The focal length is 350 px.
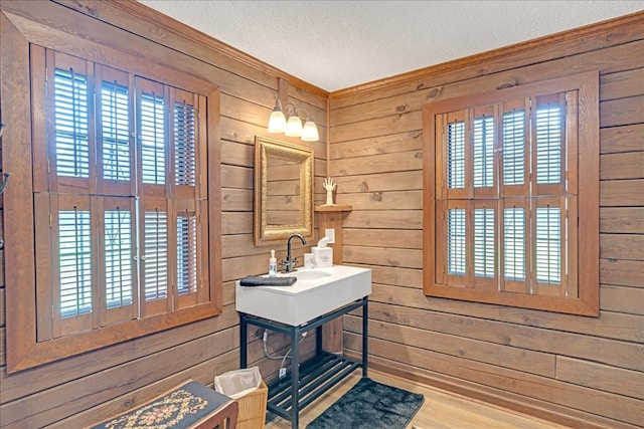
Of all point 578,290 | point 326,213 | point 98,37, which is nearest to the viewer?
point 98,37

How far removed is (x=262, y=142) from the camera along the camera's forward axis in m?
2.36

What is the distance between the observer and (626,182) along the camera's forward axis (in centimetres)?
192

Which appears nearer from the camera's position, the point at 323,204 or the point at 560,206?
the point at 560,206

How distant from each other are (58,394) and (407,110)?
263 cm

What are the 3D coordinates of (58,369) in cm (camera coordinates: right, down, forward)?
(-113, 66, 149)

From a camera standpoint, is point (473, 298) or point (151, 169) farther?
point (473, 298)

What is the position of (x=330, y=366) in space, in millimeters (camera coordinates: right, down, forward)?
(66, 1179, 2701)

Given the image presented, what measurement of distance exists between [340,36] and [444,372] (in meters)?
2.36

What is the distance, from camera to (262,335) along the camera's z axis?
2410 millimetres

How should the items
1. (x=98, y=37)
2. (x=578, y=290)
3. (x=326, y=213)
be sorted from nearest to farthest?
(x=98, y=37)
(x=578, y=290)
(x=326, y=213)

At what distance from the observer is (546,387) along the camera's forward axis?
2.15 meters

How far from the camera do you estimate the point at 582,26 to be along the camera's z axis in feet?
6.44

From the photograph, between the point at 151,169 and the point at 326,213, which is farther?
the point at 326,213

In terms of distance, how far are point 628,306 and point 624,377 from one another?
0.40m

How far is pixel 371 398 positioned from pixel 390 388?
20 cm

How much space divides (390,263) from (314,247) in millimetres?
621

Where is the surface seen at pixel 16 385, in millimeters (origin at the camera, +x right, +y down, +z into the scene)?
(-1212, 679, 1382)

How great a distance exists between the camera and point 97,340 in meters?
1.59

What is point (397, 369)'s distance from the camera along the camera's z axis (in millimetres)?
2703

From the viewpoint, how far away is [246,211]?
2305mm

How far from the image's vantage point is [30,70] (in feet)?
4.60

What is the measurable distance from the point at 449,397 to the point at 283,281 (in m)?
1.46
